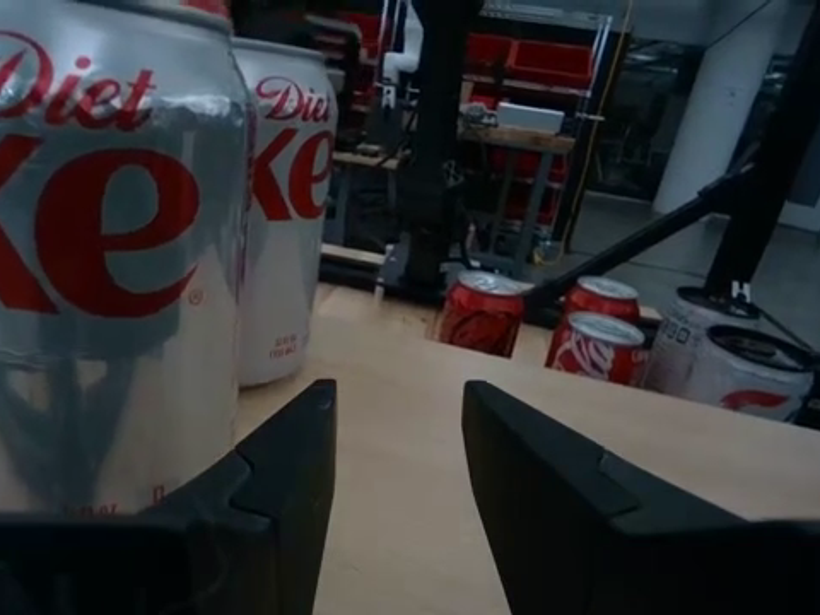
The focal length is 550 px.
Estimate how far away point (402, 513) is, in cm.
17.0
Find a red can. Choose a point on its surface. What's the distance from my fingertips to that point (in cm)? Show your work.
Where the fingertips would meet: at (405, 408), depth ≈ 11.0 cm
Red can: at (484, 301), depth ≈ 43.1 cm
Ahead = object depth - fingertip depth = 43.1 - 11.0 = 32.1 cm
Right of the fingertips ≈ 9.1 cm
Down from the fingertips ≈ -2.7 cm
Distance = sqrt(ahead^2 + right^2 + down^2) = sqrt(32.1^2 + 9.1^2 + (-2.7)^2) = 33.5 cm
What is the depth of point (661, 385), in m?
0.37
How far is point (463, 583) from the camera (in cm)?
14.7
